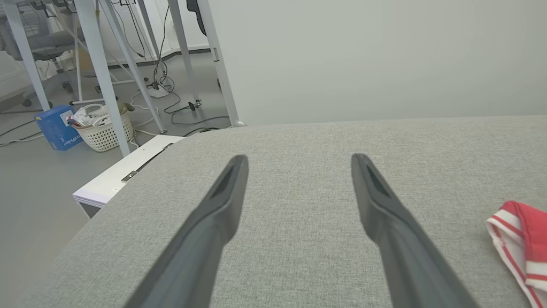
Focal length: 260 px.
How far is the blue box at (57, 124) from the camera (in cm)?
132.4
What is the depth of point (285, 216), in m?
0.271
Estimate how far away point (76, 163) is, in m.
1.273
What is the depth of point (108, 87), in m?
0.957
